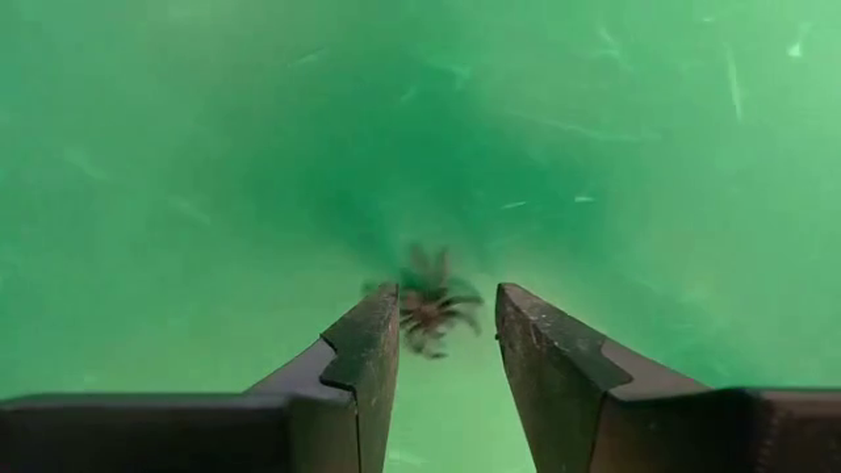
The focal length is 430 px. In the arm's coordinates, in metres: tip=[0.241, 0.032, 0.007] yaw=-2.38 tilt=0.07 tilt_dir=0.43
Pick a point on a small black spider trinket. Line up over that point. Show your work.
Small black spider trinket: at (432, 305)
Going straight down, the gripper lands at: (459, 283)
Error right in the image ≈ -0.008 m
Error up in the image ≈ -0.008 m
Image right, in the arm's axes = (cos(yaw), sin(yaw)) = (cos(-2.38), sin(-2.38)) = (-0.724, -0.690)
Image up, in the arm's axes = (-sin(yaw), cos(yaw)) = (0.690, -0.724)
Move = error right × image right + error up × image up = -0.008 × (-0.724, -0.690) + (-0.008) × (0.690, -0.724) = (0.000, 0.011) m
New position = tip + move = (0.241, 0.032) + (0.000, 0.011) = (0.241, 0.043) m
Length of the move = √(0.000² + 0.011²) = 0.011 m
Lined up before the move (within 0.02 m)? 0.011 < 0.02, so yes
